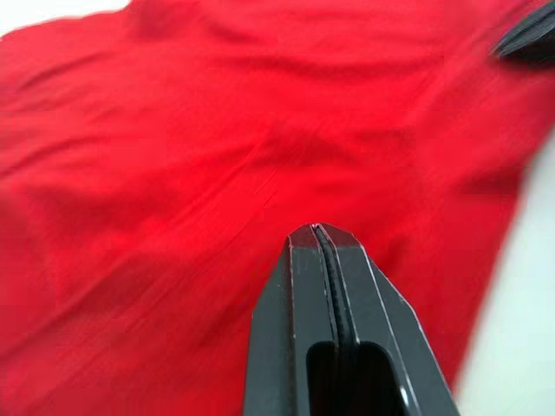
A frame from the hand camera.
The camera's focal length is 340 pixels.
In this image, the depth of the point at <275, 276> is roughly 0.070 metres.
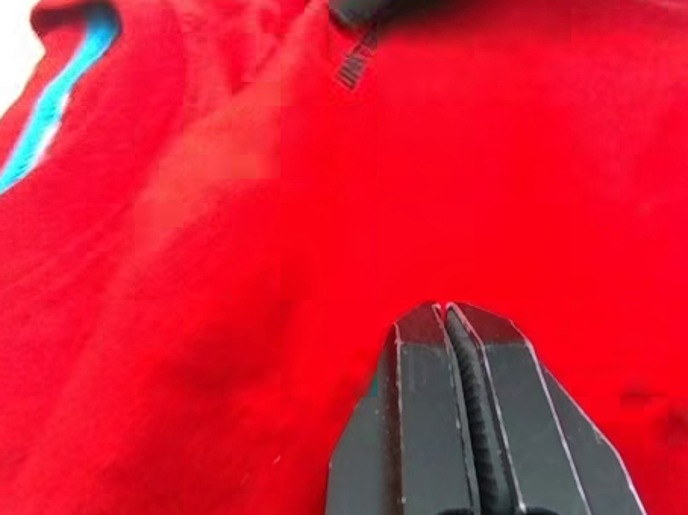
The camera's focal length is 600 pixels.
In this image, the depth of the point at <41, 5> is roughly 0.184 metres.
